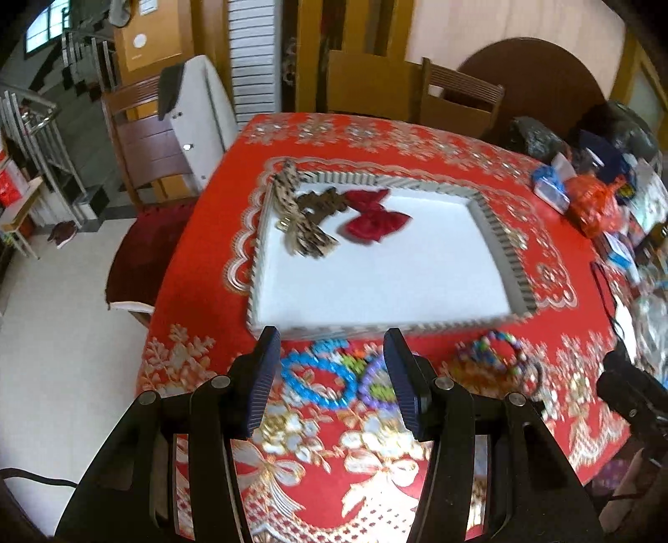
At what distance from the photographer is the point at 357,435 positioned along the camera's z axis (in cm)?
19.5

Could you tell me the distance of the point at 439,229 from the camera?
34.1cm

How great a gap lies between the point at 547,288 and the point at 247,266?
0.45 metres

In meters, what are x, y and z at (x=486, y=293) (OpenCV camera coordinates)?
(0.199, 0.026, 0.287)

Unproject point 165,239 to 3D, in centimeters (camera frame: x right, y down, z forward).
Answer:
(-52.7, -10.8, 69.1)

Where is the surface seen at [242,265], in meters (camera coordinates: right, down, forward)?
(-0.102, -0.009, 0.287)

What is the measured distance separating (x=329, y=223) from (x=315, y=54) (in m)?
0.89

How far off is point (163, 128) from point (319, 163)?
0.63m

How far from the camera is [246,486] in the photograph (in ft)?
0.52

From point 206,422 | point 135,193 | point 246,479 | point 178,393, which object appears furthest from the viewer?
point 135,193

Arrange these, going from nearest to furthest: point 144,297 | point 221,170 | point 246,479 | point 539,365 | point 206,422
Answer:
point 206,422 → point 246,479 → point 539,365 → point 221,170 → point 144,297

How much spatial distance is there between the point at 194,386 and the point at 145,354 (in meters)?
0.07

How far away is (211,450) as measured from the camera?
48 millimetres

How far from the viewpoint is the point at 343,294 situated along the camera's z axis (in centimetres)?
27.2

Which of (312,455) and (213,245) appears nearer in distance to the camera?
(312,455)

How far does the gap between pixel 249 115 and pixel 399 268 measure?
1049mm

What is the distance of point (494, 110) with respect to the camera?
2.512 ft

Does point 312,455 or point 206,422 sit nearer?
point 206,422

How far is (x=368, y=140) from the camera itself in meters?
0.48

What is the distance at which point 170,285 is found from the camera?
0.26m

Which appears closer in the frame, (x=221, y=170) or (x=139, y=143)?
(x=221, y=170)

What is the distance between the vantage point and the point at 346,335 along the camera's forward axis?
0.783ft

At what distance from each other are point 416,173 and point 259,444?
1.521ft
